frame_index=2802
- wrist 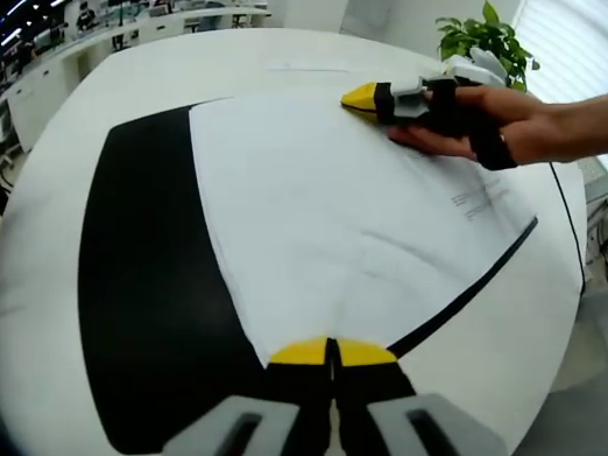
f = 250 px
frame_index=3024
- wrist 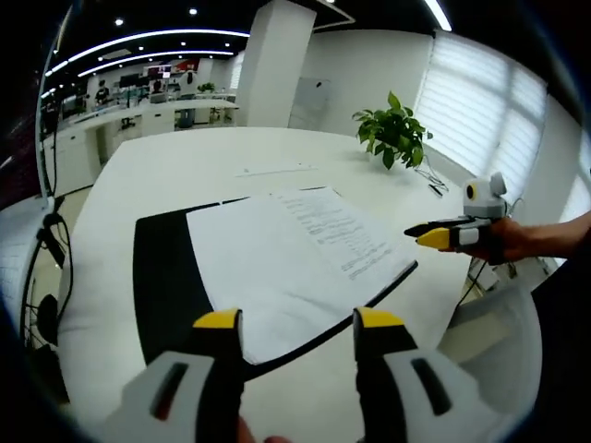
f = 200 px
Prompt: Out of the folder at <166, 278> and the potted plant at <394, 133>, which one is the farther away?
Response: The potted plant.

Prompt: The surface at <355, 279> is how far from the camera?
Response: 28.5 centimeters.

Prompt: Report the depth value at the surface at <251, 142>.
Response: 75.4 centimeters.

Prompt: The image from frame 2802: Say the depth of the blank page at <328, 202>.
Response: 17.8 centimeters.

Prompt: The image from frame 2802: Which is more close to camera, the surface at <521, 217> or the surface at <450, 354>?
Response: The surface at <450, 354>.

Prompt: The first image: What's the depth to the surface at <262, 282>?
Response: 13.7 centimeters.

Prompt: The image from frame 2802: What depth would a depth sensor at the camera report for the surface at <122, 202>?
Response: 15.8 centimeters.

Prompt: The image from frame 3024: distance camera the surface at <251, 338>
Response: 18.9 centimeters.

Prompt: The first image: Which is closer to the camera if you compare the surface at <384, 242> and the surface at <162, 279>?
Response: The surface at <162, 279>.

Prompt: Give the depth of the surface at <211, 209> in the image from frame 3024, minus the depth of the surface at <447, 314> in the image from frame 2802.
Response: 21.8 centimeters.

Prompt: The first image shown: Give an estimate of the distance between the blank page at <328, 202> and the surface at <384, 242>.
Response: 5.0 centimeters.

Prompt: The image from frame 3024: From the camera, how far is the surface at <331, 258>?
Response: 31.2 centimeters.

